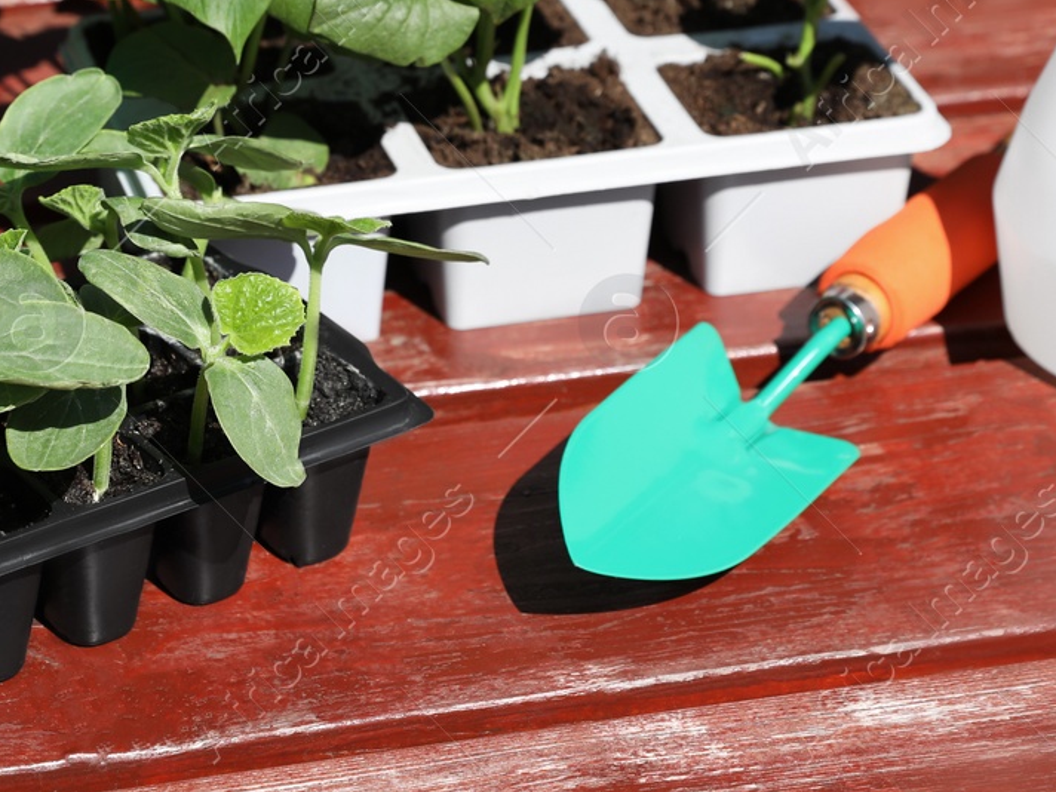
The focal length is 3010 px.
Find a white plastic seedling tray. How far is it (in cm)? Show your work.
Position in the image: (613, 196)
Opposite edges: (122, 181), (948, 138)
Size in pixels = sqrt((948 - 122)^2 + (181 - 138)^2) = 827 px
Real size ≈ 28.4 cm
Depth = focal length * real size / size in pixels = 3010 * 28.4 / 827 = 103.4 cm
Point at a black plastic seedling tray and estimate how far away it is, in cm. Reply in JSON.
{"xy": [95, 534], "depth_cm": 86.9}
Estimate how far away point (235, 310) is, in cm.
87.8
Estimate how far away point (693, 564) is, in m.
0.920
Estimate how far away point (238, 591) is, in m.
0.931
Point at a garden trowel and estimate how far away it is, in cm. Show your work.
Position in the image: (727, 445)
Opposite edges: (576, 564), (997, 169)
Size in pixels = sqrt((997 - 576)^2 + (564 - 169)^2) = 577 px
Real size ≈ 18.5 cm
Depth = focal length * real size / size in pixels = 3010 * 18.5 / 577 = 96.5 cm
